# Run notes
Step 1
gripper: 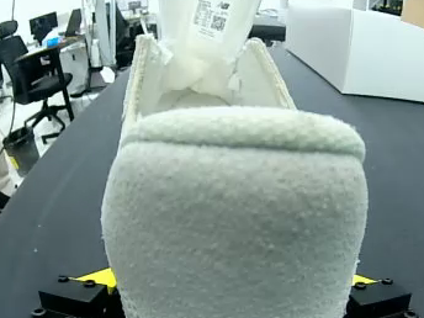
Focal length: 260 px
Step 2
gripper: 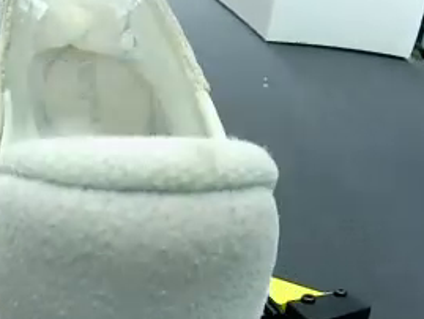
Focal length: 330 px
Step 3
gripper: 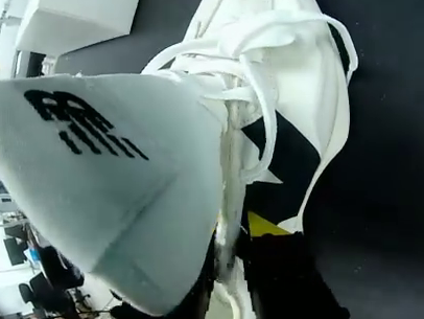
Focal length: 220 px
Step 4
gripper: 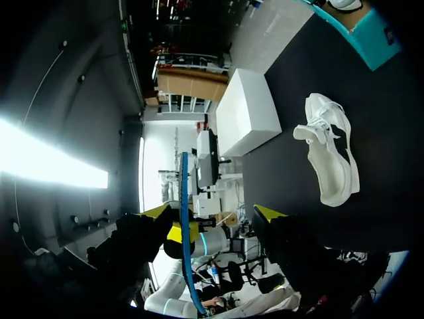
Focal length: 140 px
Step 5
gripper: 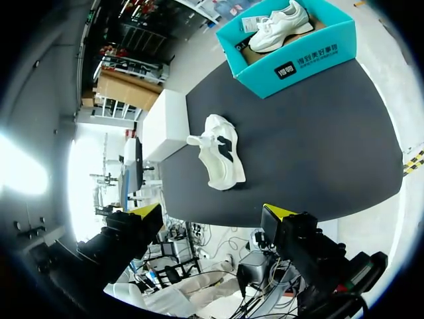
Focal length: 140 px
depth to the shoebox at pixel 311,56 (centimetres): 21.7
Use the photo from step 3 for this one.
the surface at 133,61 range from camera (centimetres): 25.0
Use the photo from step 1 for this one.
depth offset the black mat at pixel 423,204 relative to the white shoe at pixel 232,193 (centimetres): 12.3
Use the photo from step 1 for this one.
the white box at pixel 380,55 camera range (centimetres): 33.1
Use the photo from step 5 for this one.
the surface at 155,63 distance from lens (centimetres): 284.5
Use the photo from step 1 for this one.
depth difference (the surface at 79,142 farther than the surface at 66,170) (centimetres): 4.6
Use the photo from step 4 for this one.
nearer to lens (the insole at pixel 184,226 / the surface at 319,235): insole at pixel 184,226
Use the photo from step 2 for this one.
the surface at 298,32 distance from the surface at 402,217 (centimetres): 28.8
